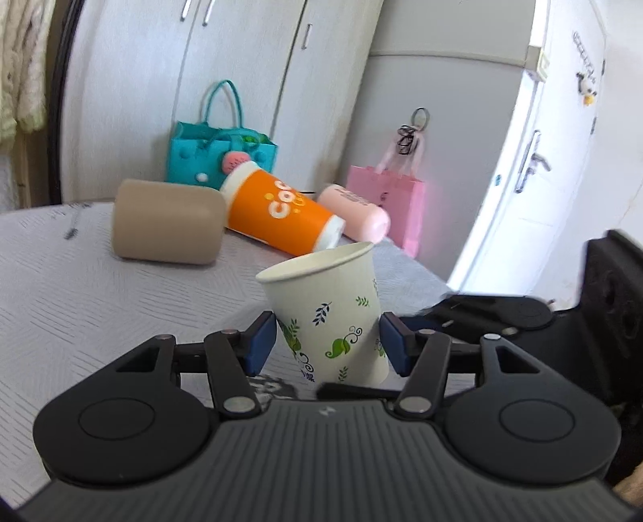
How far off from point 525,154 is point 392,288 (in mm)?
750

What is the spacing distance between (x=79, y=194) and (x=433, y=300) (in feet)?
3.073

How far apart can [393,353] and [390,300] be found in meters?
0.200

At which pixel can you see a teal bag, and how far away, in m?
[220,154], 0.699 m

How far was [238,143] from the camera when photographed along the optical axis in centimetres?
72.4

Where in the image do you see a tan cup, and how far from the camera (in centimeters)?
(169, 223), 23.6 centimeters

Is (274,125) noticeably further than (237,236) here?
Yes

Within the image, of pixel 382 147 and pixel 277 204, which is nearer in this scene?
pixel 277 204

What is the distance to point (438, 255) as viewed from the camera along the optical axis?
894 millimetres

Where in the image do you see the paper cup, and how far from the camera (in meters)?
(326, 313), 0.139 meters

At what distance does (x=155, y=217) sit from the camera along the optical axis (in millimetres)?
229

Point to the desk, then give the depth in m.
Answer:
(80, 297), 0.184 m

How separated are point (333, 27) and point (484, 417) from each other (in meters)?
1.189

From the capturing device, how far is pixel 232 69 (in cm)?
77.5

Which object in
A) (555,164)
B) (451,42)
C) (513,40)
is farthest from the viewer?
(555,164)

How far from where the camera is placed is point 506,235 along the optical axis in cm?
90.1

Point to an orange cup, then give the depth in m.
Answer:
[281, 211], 0.319 m

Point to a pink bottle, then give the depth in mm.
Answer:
[355, 212], 414 mm

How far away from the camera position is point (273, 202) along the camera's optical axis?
1.049 feet

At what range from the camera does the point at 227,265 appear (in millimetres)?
293

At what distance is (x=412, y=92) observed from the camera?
0.933 m

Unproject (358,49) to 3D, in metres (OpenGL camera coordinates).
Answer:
(0.132, 0.788, -0.997)

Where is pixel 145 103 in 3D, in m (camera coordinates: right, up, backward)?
(-0.510, 0.412, -0.668)
